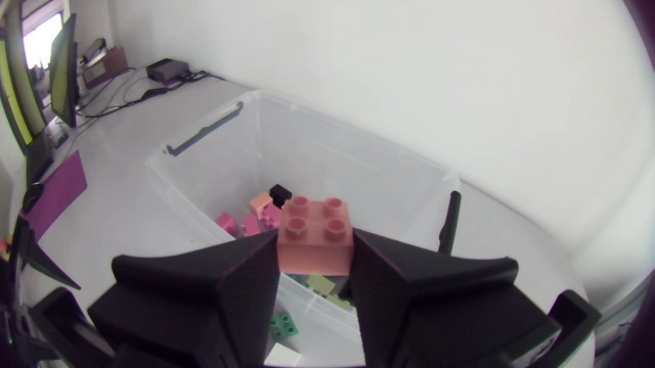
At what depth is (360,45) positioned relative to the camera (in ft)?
1.45

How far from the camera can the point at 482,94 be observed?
0.35 m

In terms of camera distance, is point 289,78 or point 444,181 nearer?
point 444,181

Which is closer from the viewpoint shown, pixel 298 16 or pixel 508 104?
pixel 508 104

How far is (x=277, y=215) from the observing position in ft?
1.10

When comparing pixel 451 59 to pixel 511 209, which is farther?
pixel 511 209

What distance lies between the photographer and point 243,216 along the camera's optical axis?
1.176ft

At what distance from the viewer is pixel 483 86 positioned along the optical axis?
1.120 feet

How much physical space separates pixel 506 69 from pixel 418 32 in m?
0.18

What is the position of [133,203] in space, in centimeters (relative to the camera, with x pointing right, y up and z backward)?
(-35.9, -6.2, -34.6)

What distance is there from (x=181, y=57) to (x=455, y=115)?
105.8cm

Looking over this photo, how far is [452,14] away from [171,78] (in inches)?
35.63

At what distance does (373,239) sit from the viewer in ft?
0.25

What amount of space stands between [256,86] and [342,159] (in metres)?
0.53

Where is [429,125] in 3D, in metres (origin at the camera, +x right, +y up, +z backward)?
(0.242, 0.103, -0.461)

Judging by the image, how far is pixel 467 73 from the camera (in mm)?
348

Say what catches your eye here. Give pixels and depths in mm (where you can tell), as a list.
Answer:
- clear container [348,169]
- salmon brick [315,230]: 95 mm

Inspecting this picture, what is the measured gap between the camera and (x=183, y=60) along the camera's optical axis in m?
0.82
